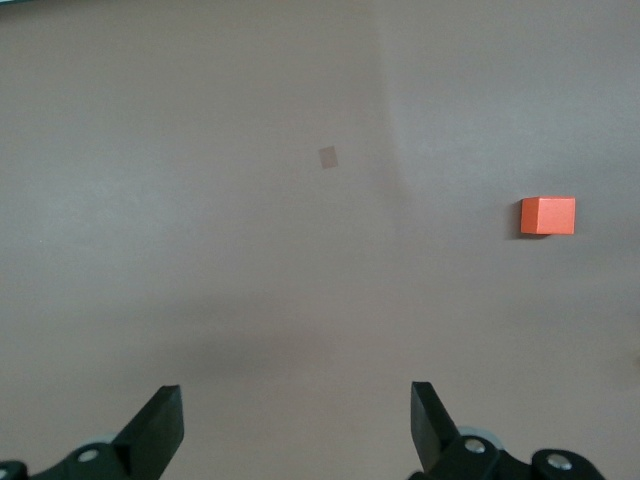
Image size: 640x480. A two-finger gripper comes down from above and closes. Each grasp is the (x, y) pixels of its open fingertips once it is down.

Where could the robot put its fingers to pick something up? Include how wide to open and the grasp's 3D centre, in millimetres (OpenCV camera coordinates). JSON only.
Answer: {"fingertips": [[539, 239], [546, 191]], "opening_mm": 67, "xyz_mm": [304, -40, 534]}

